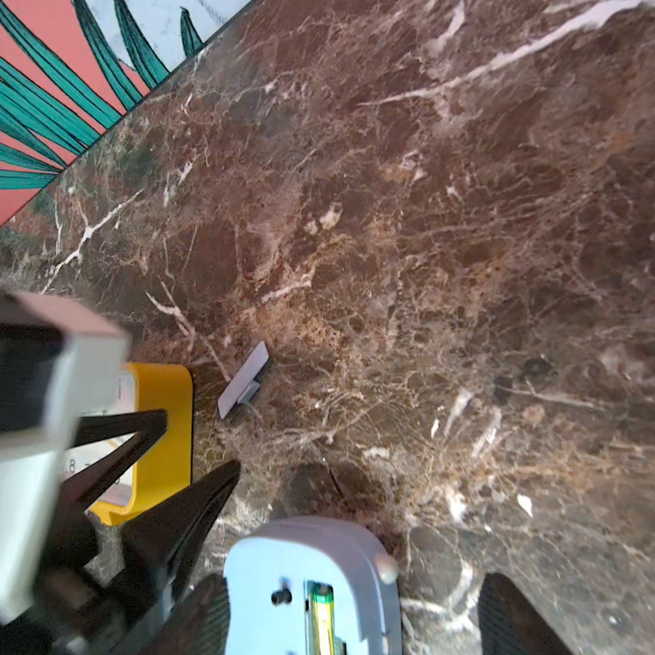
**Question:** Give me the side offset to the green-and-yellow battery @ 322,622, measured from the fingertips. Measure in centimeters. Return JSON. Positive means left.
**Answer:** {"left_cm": 1.3}

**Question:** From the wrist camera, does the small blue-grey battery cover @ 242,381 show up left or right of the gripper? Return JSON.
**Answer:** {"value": "left"}

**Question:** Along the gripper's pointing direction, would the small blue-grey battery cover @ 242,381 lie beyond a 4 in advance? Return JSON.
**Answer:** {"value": true}

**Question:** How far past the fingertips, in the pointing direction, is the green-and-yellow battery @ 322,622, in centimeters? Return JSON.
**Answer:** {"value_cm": 4.8}

